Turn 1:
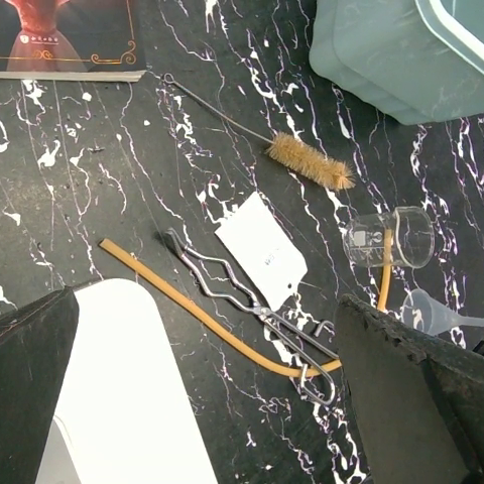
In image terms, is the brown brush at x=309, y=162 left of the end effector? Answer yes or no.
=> No
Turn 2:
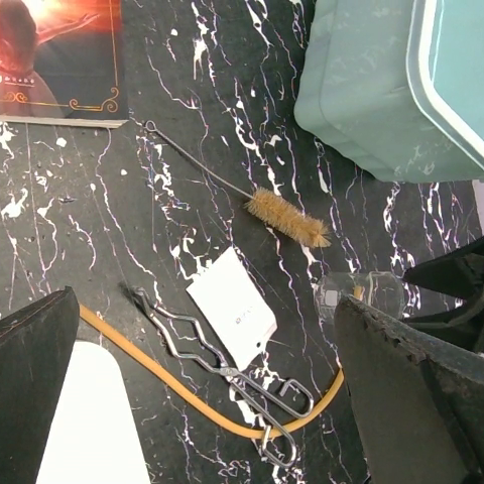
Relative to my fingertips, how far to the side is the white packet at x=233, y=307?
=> Should be 0.9 in to the right.
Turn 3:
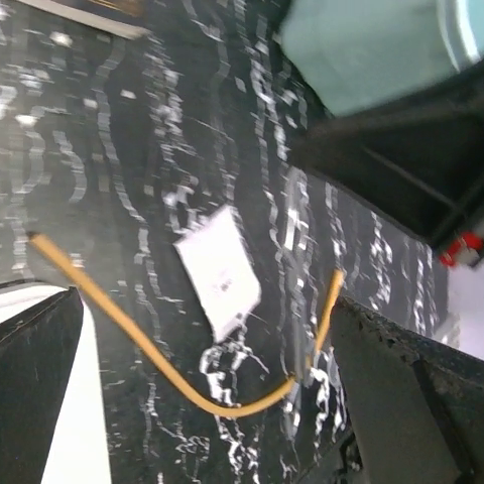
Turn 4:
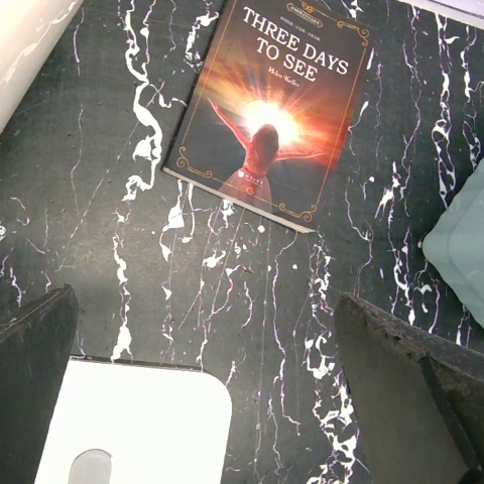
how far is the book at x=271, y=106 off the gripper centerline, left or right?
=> 2.3 in to the right, approximately.
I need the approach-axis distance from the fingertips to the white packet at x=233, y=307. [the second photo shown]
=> That'd be 4.7 in.
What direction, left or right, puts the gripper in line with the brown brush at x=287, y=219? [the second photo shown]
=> Right!
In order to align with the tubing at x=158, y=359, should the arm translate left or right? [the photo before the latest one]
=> Left, judging by the image.
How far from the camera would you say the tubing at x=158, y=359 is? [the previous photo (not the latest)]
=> The depth is 12.1 in.
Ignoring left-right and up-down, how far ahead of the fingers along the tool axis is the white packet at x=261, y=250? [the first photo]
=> 6.5 in in the pointing direction.
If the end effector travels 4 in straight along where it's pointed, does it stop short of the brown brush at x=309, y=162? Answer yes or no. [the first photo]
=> Yes
